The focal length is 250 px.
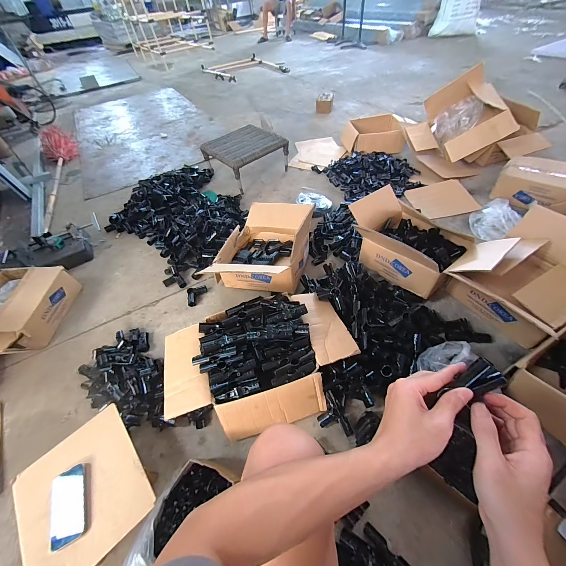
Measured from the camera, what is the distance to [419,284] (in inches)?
36.43

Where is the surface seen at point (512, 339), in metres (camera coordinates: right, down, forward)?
(0.768, 0.189, 0.836)

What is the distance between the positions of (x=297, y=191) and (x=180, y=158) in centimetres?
109.6

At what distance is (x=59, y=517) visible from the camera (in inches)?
22.25

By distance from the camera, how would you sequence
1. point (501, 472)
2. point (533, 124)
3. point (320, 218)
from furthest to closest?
point (533, 124) > point (320, 218) > point (501, 472)

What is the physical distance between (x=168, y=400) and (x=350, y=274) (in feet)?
2.321

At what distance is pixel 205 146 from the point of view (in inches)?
63.76

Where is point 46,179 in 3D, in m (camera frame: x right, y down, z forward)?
(-1.734, -0.762, 1.829)

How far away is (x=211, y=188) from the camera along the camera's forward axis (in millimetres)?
1671

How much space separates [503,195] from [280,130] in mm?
1784

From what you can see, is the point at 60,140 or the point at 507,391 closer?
the point at 507,391

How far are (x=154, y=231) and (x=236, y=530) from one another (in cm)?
140.0

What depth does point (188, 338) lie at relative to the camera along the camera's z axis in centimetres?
78.3

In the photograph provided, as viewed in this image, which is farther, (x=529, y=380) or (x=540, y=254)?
(x=540, y=254)

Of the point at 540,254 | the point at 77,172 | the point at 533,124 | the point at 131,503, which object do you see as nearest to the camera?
the point at 131,503

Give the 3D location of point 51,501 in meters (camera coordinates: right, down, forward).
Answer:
(-0.543, 0.512, 0.584)

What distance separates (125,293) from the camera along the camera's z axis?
1.123 meters

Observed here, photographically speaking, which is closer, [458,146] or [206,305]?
[206,305]

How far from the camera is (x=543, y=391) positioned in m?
0.632

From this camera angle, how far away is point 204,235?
1192 mm

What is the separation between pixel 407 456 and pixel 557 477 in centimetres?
69.5

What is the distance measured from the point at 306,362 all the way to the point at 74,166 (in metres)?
2.540

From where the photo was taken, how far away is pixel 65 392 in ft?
2.791
